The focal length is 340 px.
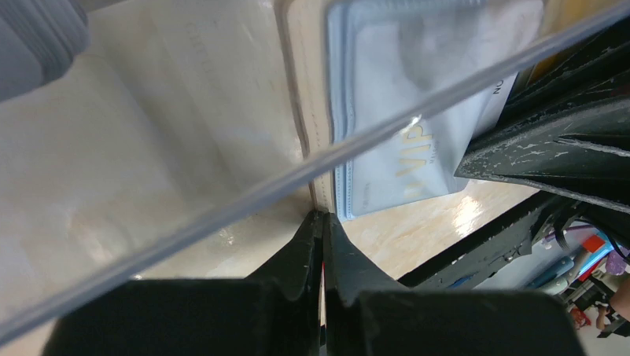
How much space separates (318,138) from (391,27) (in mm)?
43

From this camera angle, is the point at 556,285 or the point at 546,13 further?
the point at 556,285

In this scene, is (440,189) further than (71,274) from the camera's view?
Yes

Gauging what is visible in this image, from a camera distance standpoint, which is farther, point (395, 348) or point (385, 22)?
point (385, 22)

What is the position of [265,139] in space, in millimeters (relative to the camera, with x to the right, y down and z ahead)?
(-16, -12, 109)

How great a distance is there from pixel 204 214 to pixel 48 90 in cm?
5.7

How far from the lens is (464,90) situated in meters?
0.133

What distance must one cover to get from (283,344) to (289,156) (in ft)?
0.269

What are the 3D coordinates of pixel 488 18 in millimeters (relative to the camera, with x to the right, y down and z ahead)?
(65, -60, 125)

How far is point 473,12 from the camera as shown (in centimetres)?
11.9

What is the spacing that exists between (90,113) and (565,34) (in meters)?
0.191

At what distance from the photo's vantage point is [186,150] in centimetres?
9.7

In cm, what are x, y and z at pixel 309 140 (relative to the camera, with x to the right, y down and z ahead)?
(-0.2, -1.3, 11.9)

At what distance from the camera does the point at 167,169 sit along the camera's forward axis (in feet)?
0.321

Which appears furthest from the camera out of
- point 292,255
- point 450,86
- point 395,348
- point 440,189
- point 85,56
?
point 440,189

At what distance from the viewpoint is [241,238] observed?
135mm

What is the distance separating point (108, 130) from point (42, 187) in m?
0.022

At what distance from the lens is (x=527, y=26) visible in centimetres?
13.9

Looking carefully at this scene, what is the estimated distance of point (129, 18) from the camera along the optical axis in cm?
7.0

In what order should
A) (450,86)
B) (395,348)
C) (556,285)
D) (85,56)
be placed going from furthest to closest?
1. (556,285)
2. (450,86)
3. (85,56)
4. (395,348)

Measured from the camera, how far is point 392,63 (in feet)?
0.378

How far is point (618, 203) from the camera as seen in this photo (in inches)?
4.75

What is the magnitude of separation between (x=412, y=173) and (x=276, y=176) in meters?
0.067
